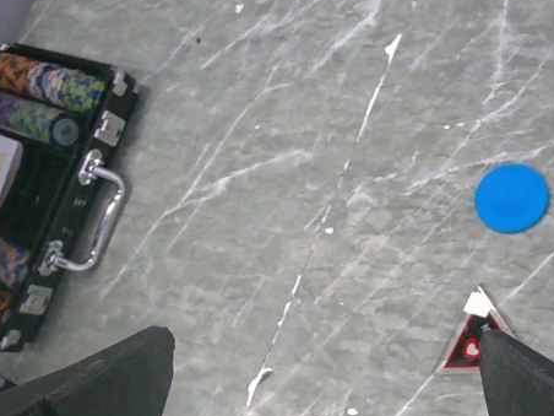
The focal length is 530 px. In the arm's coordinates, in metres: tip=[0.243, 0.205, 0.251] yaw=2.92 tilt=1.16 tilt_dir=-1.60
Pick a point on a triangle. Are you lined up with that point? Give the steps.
Triangle: pixel (461, 350)
Spot straight below the gripper: (478, 379)
Gap right in the image ~ -0.010 m
Gap up in the image ~ 0.020 m
Image right, in the arm's axes = (cos(yaw), sin(yaw)) = (cos(2.92), sin(2.92)) = (-0.976, 0.220)
Image up, in the arm's axes = (-sin(yaw), cos(yaw)) = (-0.220, -0.976)
Move = gap right * image right + gap up * image up = -0.010 * (-0.976, 0.220) + 0.020 * (-0.220, -0.976) = (0.005, -0.022) m
New position = tip + move = (0.243, 0.205) + (0.005, -0.022) = (0.248, 0.183) m
Length of the move = sqrt(0.005**2 + (-0.022)**2) = 0.023 m
Lined up (within 0.02 m)? 0.023 >= 0.02, so no
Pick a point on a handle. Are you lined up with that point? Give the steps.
Handle: pixel (56, 263)
Spot straight below the gripper: (478, 379)
Gap right in the image ~ -0.383 m
Gap up in the image ~ 0.115 m
Image right, in the arm's axes = (cos(yaw), sin(yaw)) = (cos(2.92), sin(2.92)) = (-0.976, 0.220)
Image up, in the arm's axes = (-sin(yaw), cos(yaw)) = (-0.220, -0.976)
Move = gap right * image right + gap up * image up = -0.383 * (-0.976, 0.220) + 0.115 * (-0.220, -0.976) = (0.349, -0.197) m
New position = tip + move = (0.243, 0.205) + (0.349, -0.197) = (0.592, 0.008) m
Length of the move = sqrt(0.349**2 + (-0.197)**2) = 0.401 m
Lined up (within 0.02 m)? 0.401 >= 0.02, so no
